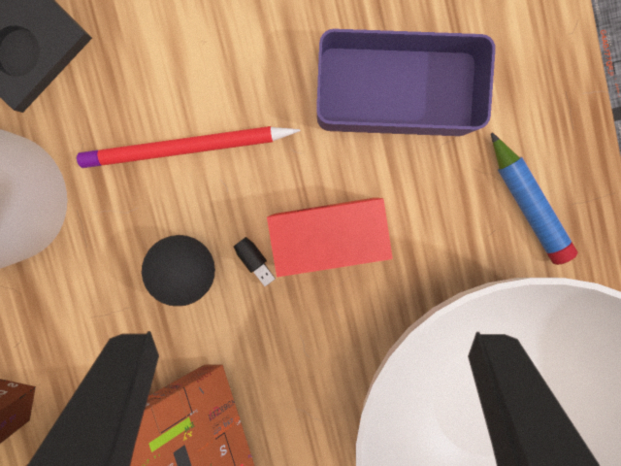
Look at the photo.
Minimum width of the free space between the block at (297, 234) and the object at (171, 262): 3.8 centimeters
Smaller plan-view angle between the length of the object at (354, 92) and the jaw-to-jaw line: 2 deg
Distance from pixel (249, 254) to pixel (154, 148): 8.7 centimeters
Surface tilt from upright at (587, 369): 49 deg
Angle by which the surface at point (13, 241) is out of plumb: 2 deg
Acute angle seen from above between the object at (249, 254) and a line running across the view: 53 deg
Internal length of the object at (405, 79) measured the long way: 9.4 centimeters
